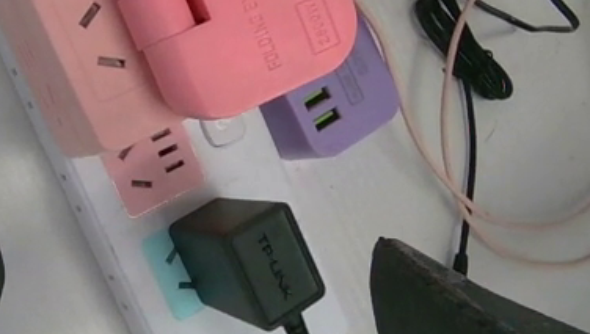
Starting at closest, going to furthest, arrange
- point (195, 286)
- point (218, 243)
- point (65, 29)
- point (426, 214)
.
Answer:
point (65, 29) < point (218, 243) < point (195, 286) < point (426, 214)

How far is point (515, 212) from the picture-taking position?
0.333 metres

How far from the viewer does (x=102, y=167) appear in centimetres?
21.1

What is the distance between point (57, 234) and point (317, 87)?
0.355 feet

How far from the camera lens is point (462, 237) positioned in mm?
312

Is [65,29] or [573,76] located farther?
[573,76]

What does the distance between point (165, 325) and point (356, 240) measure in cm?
9.7

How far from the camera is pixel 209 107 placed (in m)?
0.159

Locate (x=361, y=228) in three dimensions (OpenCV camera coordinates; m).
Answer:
(0.024, 0.026, 0.288)

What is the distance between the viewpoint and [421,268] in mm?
117

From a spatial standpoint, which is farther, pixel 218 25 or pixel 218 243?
pixel 218 243

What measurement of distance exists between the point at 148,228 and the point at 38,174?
43 mm

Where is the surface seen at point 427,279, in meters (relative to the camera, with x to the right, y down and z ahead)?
(0.020, 0.018, 0.112)

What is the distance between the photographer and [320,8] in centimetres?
16.9

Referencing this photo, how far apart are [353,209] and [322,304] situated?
0.046 metres

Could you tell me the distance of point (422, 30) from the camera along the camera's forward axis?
306 mm

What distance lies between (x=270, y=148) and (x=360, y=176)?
58 mm

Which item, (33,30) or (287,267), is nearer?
(33,30)

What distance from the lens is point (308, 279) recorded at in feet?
0.663

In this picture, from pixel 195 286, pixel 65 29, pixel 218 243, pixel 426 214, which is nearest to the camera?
pixel 65 29

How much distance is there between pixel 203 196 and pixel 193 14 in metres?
0.085

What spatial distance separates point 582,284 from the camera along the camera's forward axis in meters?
0.362

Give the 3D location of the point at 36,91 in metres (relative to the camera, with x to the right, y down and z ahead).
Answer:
(-0.080, -0.023, 0.184)
